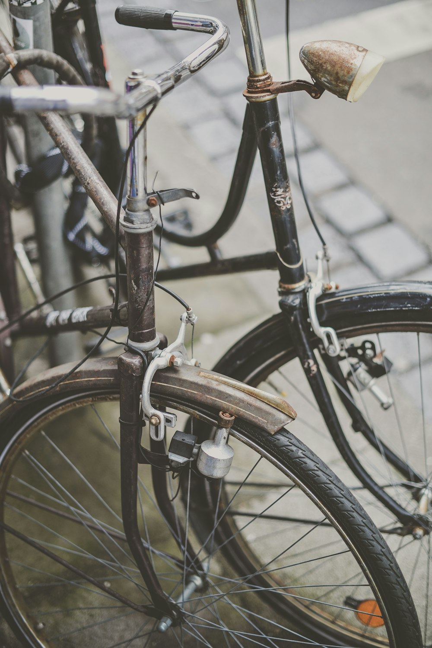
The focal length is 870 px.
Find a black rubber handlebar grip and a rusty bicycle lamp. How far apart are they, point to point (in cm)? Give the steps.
Black rubber handlebar grip: at (145, 17), depth ≈ 120.2 cm
Rusty bicycle lamp: at (325, 72), depth ≈ 108.5 cm
Difference across the image ≈ 25.9 cm
Depth difference = 120.2 − 108.5 = 11.7 cm
Straight-line distance = √(difference across the image² + depth difference²) = √(25.9² + 11.7²) = 28.4 cm
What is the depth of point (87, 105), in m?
0.931
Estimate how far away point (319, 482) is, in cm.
113.0
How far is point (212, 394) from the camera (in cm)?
112.6
